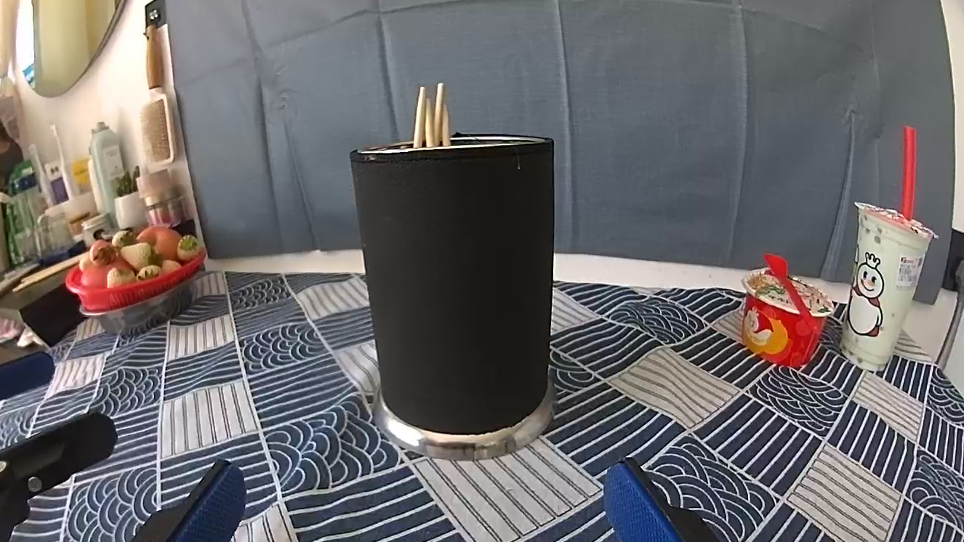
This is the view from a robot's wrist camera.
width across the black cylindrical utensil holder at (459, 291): 9.4 centimeters
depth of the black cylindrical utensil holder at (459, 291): 20.2 centimeters
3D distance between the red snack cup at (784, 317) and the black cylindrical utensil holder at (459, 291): 26.2 centimeters
